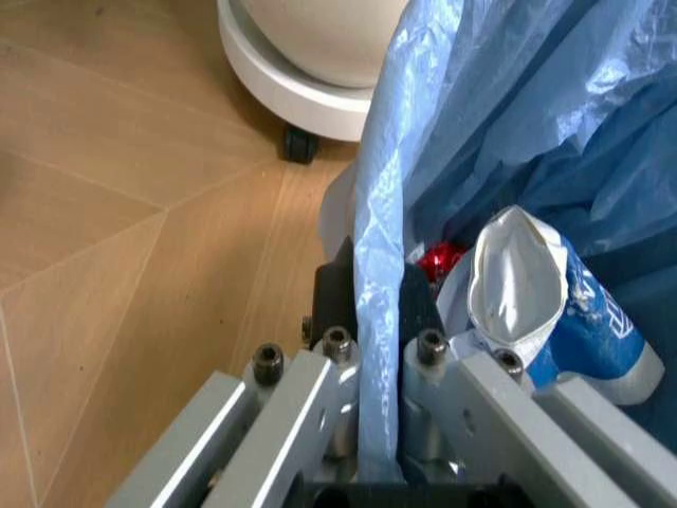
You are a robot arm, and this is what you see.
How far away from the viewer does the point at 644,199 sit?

Roughly 174 mm from the viewpoint.

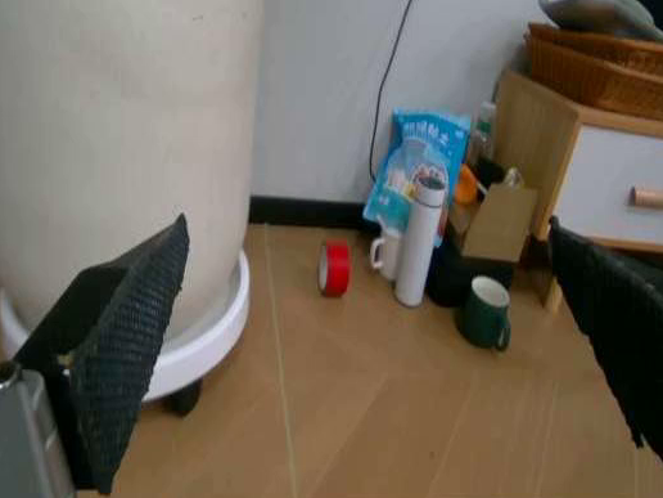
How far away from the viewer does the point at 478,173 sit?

Roughly 1016 mm from the viewpoint.

